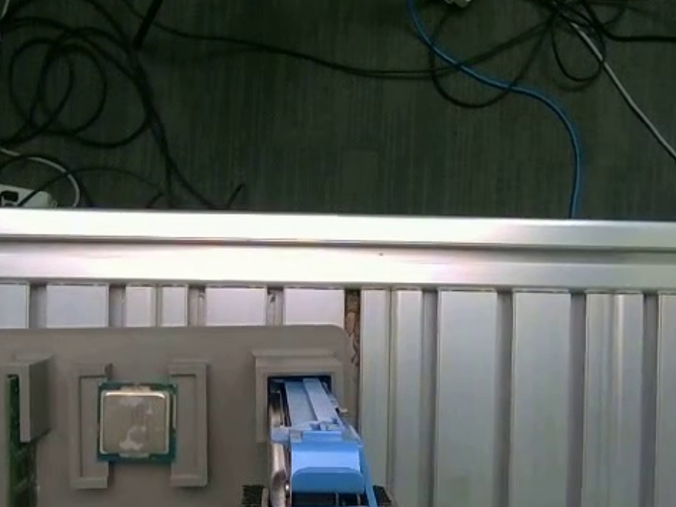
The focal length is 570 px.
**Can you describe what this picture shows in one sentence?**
A blue device reaches into a slot of a grey holder that also carries a processor chip, on a ribbed metal surface with loose cables on the dark floor beyond.

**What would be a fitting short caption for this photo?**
Computer parts in a grey tray

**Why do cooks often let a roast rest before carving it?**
Resting helps the meat hold on to its juices when it is cut.

**Please report the distance between the lens and the ribbed aluminium counter at pixel (549, 413). A rough figure will do.**
302 millimeters

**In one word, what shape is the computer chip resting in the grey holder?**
Square

**What's the camera's distance to the green memory stick at pixel (13, 483)? A rough figure will do.**
235 millimeters

**What depth does the camera see pixel (399, 114) at? A rough figure will do.**
1181 millimeters

